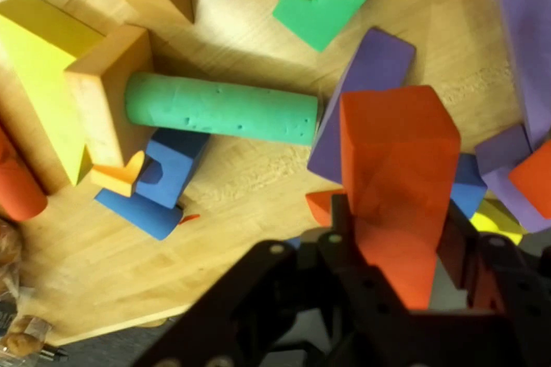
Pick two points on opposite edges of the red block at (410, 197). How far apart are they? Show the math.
Real size ≈ 3.7 cm
Edges: (348, 199), (449, 196)
Apparent size = √((449 - 348)² + (199 - 196)²) = 101 px
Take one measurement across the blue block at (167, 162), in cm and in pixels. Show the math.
Real size ≈ 4.0 cm
Edges: (146, 153), (193, 173)
Apparent size = √((193 - 146)² + (173 - 153)²) = 51 px
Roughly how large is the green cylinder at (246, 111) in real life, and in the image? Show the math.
Real size ≈ 12.8 cm
Edges: (125, 96), (315, 121)
Apparent size = √((315 - 125)² + (121 - 96)²) = 192 px
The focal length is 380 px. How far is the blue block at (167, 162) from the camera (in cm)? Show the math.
Distance from the camera = focal length × real size / apparent size = 380 × 4.0 / 51 = 29.8 cm
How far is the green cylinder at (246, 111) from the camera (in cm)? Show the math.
Distance from the camera = focal length × real size / apparent size = 380 × 12.8 / 192 = 25.3 cm
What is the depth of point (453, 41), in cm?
24.7
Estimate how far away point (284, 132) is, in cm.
26.7
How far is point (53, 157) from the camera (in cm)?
38.7
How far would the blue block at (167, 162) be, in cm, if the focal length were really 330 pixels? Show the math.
Distance from the camera = focal length × real size / apparent size = 330 × 4.0 / 51 = 25.9 cm
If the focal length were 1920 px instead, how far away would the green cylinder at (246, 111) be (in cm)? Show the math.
Distance from the camera = focal length × real size / apparent size = 1920 × 12.8 / 192 = 128.0 cm
